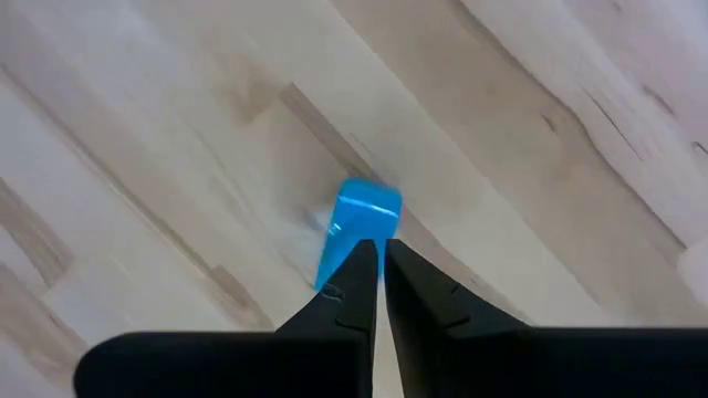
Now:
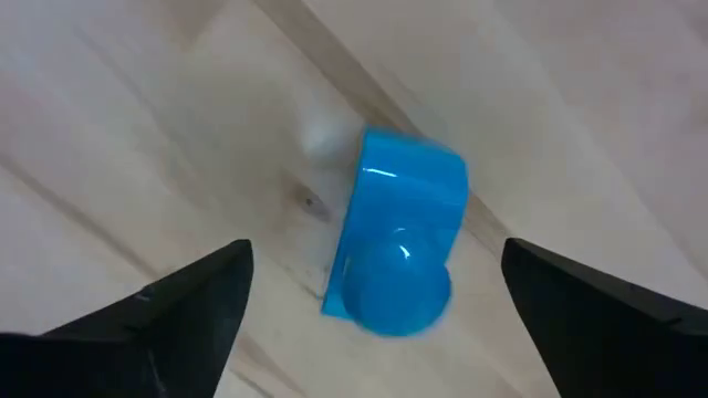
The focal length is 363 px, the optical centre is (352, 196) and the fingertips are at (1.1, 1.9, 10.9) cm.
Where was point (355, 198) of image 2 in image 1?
[335, 218]
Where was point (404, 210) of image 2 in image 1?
[363, 223]
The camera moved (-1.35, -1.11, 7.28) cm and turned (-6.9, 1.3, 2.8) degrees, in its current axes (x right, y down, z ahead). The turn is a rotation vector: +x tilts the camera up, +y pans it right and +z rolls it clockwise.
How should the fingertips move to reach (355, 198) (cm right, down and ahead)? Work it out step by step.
Match in image 1: (335, 218)
Lens distortion: small
With the camera's turn undone = (335, 218) rotated by (6.9, -1.3, -2.8) degrees = (327, 175)
Parallax in x = 327 - 355 = -28 px
Pixels from centre = 327 - 352 = -25 px
Depth = (focal length · move right - pixels from centre · move ahead) / parallax = (363 · (-1.35) - (-25) · 7.28) / (-28) = (-490.05 - (-182)) / (-28) = -308.05 / (-28) = 11.0 cm
Right of the camera = (x - centre x) · depth / focal length = (355 - 352) · 11.0 / 363 = 0.1 cm
Down from the camera = (y - centre y) · depth / focal length = (198 - 196) · 11.0 / 363 = 0.1 cm
From the fingertips = (right, down, depth) - fingertips = (0.1, 0.1, 11.0) - (1.1, 1.9, 10.9) = (-1.0, -1.8, 0.1) cm
Is that point where the fingertips would close? maybe
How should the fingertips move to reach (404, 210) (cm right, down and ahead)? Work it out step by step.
Match in image 1: (363, 223)
Lens distortion: small
With the camera's turn undone = (363, 223) rotated by (6.9, -1.3, -2.8) degrees = (355, 179)
Parallax in x = 355 - 404 = -49 px
Pixels from centre = 355 - 352 = 3 px
Depth = (focal length · move right - pixels from centre · move ahead) / parallax = (363 · (-1.35) - 3 · 7.28) / (-49) = (-490.05 - 21.84) / (-49) = -511.89 / (-49) = 10.4 cm
Right of the camera = (x - centre x) · depth / focal length = (404 - 352) · 10.4 / 363 = 1.5 cm
Down from the camera = (y - centre y) · depth / focal length = (210 - 196) · 10.4 / 363 = 0.4 cm
From the fingertips = (right, down, depth) - fingertips = (1.5, 0.4, 10.4) - (1.1, 1.9, 10.9) = (0.4, -1.5, -0.5) cm
Is that point where the fingertips would close? maybe
